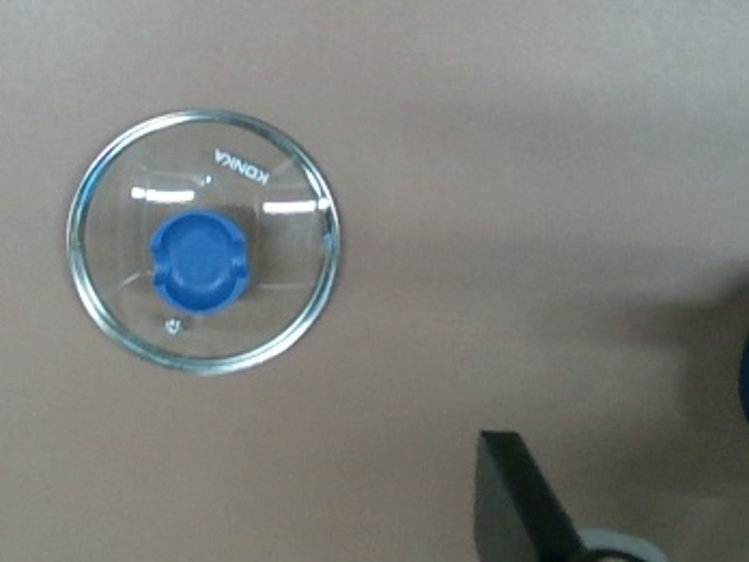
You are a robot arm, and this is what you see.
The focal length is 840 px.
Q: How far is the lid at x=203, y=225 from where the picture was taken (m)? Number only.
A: 0.485
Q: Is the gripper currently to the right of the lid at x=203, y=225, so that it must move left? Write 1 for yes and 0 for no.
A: 1
